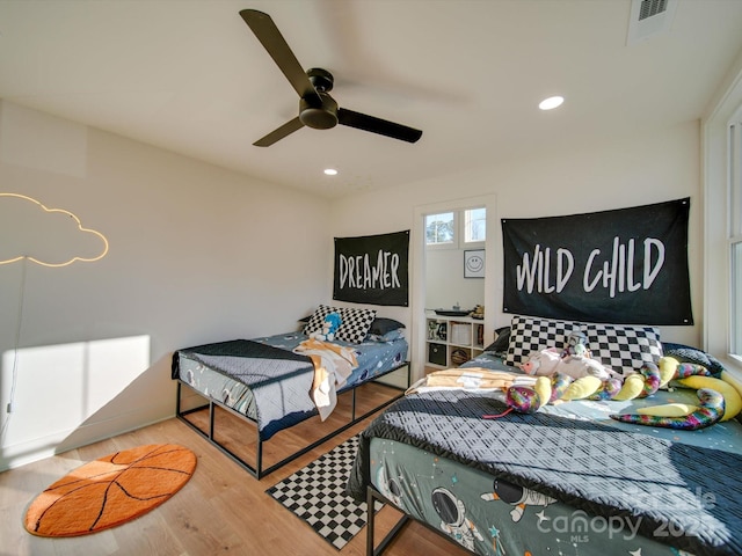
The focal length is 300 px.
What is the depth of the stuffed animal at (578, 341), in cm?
203.7
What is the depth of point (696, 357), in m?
1.850
